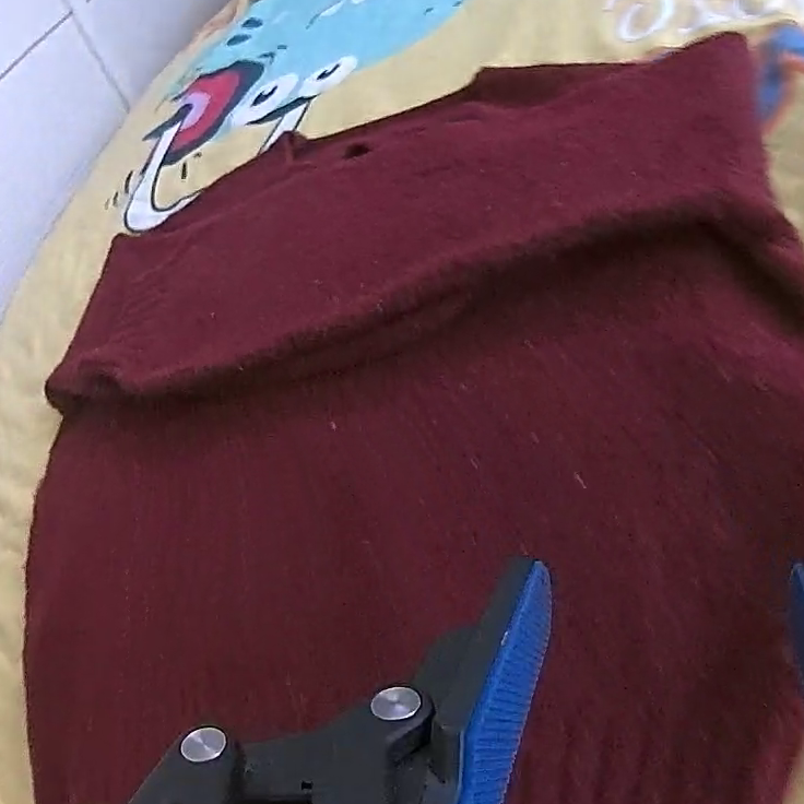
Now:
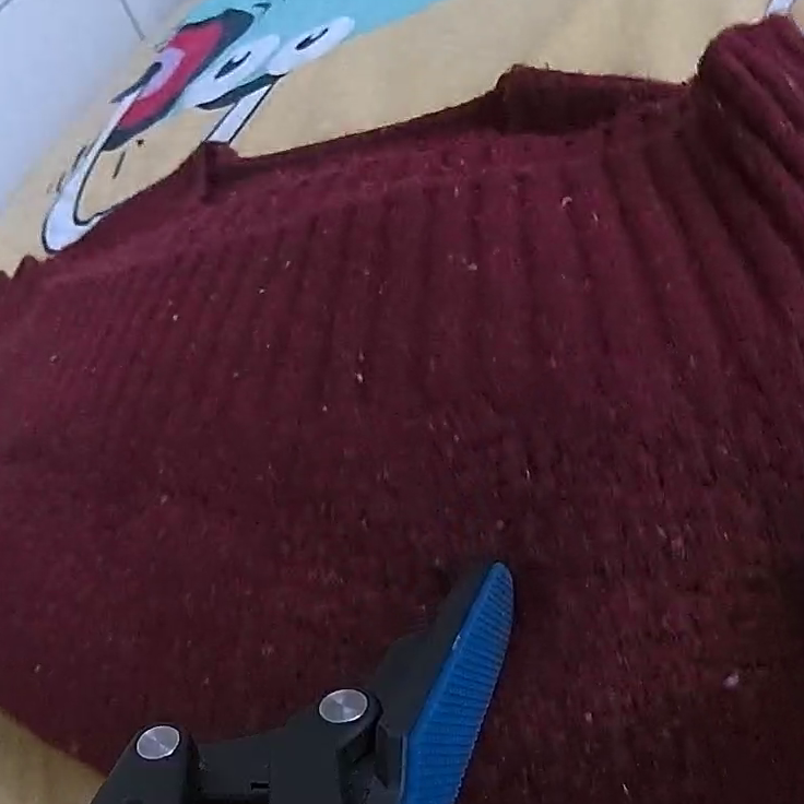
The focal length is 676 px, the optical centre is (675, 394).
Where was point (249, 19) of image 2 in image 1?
[259, 66]
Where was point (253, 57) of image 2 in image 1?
[282, 88]
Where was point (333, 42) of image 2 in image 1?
[346, 72]
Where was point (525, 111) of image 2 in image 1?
[491, 89]
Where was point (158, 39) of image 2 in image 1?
[165, 92]
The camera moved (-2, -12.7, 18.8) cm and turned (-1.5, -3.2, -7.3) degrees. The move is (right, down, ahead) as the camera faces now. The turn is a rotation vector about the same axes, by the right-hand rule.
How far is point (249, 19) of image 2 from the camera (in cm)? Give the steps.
Match in image 1: (259, 66)
Lens distortion: too large to triangulate
Depth by eye ≈ 44.4 cm
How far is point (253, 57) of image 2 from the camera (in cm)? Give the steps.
Match in image 1: (282, 88)
Lens distortion: too large to triangulate
Depth by eye ≈ 37.1 cm
